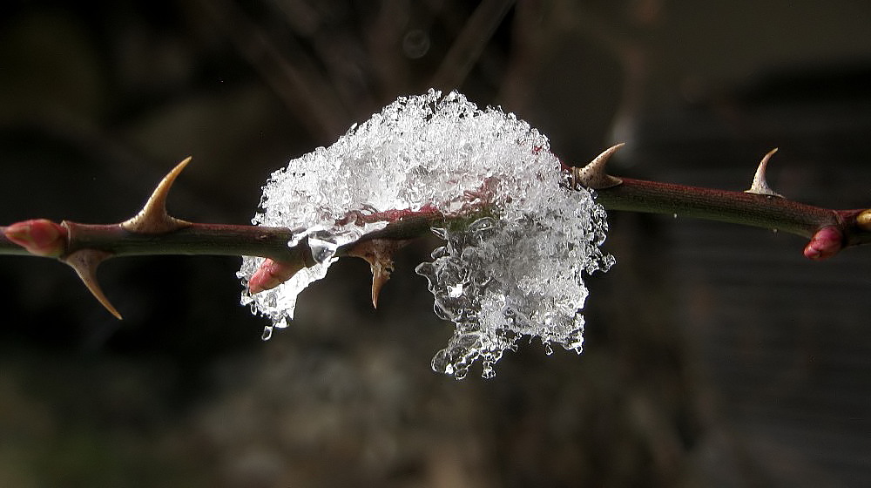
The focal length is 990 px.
Please determine how far apart the curved thorn at (158, 208) and the ice crystal at (450, 181) are. [millimetres]
30 mm
what's the real distance the spot at (390, 156) to the pink bud at (273, 274)
[millimetres]
20 mm
Estimate the camera's range to the spot at (598, 189). [millimetres]
108 mm
Work out how far the ice crystal at (450, 181) is from the camera's viewpoint. [millimetres]
106 mm
What depth does the camera see the curved thorn at (158, 208) at (millimetres)?
98 mm
Estimate how far from the lens the pink bud at (273, 274) is. [millimetres]
102 mm
Has the spot at (441, 103) got more than 89 mm of space between it and the camera?
yep
